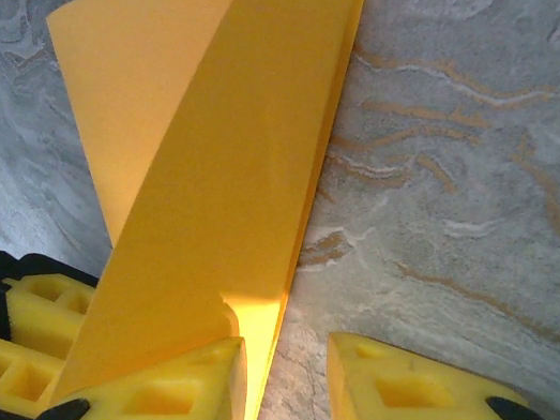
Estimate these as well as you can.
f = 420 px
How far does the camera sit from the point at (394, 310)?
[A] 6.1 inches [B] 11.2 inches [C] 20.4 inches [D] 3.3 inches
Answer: D
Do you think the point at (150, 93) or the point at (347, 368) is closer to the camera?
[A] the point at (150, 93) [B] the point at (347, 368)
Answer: B
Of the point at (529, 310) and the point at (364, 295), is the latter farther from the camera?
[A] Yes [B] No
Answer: A
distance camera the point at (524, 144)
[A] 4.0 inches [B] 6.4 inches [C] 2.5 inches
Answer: C
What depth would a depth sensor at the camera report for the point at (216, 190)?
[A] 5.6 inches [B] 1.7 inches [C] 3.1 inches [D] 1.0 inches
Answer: C
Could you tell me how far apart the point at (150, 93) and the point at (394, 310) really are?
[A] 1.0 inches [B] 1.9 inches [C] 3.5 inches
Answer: C
